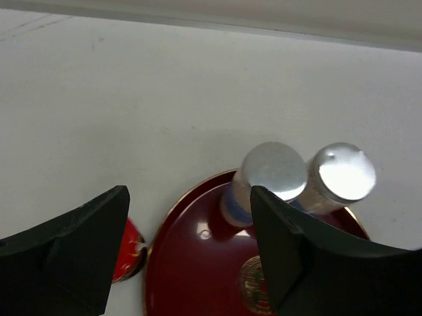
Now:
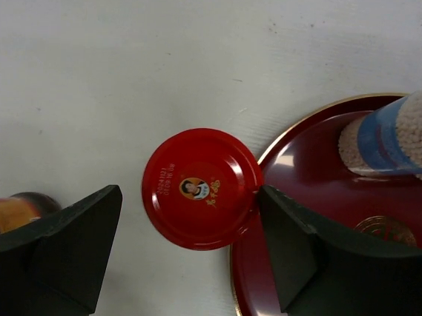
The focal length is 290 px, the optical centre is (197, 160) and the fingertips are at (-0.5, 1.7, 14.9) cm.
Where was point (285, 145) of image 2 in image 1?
[181, 211]
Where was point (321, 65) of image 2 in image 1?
[201, 153]
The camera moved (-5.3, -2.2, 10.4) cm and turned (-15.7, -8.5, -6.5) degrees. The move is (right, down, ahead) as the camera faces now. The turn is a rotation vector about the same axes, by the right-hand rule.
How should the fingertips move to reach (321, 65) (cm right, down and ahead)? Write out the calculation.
Match in image 1: (201, 153)
Lens distortion: small
Without the rotation = (201, 153) rotated by (15.7, 8.5, 6.5) degrees = (251, 73)
Disparity in x = 251 - 321 = -70 px
Pixels from centre = 251 - 197 = 54 px
Depth = (focal length × move right - pixels from centre × move ahead) / disparity = (290 × (-5.3) - 54 × 10.4) / (-70) = (-1537 - 561.6) / (-70) = -2098.6 / (-70) = 30.0 cm
Right of the camera = (x - centre x) × depth / focal length = (321 - 197) × 30.0 / 290 = 12.8 cm
Down from the camera = (y - centre y) × depth / focal length = (65 - 160) × 30.0 / 290 = -9.8 cm
Offset = (right, down, depth) - fingertips = (12.8, -9.8, 30.0) - (-0.5, 1.7, 14.9) = (13.3, -11.5, 15.1) cm
Would closing now pinch that exact spot? no
